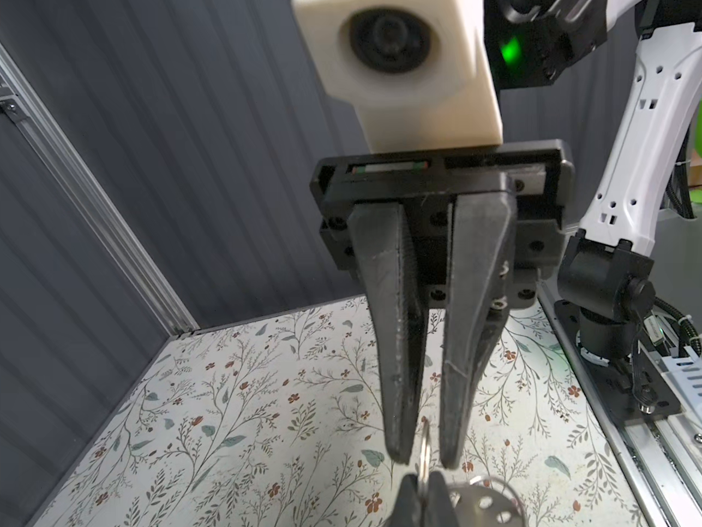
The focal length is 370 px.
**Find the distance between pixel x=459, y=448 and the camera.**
102 millimetres

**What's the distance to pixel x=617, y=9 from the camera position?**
223 millimetres

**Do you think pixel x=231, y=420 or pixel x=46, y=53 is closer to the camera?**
Pixel x=231, y=420

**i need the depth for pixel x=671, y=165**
307 millimetres

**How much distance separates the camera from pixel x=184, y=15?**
601 millimetres

